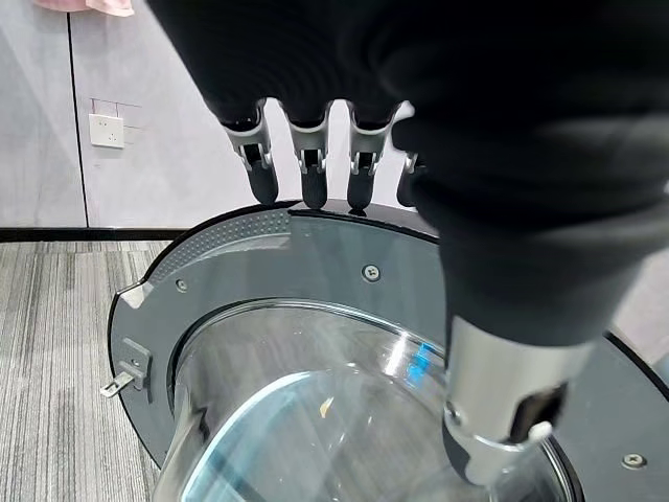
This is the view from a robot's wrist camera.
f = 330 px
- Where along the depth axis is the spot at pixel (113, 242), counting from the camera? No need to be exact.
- 95 centimetres
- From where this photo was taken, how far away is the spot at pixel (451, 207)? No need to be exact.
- 6 centimetres
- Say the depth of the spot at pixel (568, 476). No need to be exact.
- 16 centimetres
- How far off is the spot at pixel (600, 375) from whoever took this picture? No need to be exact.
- 14 centimetres
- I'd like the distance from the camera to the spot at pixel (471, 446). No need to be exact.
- 9 centimetres
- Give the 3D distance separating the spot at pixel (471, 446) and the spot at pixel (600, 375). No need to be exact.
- 8 centimetres
